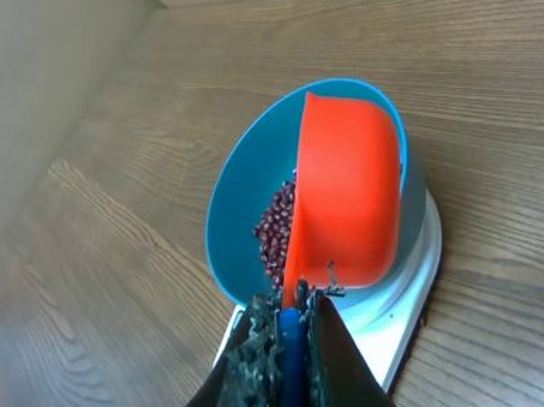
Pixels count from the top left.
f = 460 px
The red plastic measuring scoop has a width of 0.030 meters.
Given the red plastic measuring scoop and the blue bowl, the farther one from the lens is the blue bowl.
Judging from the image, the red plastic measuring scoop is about 0.055 meters long.
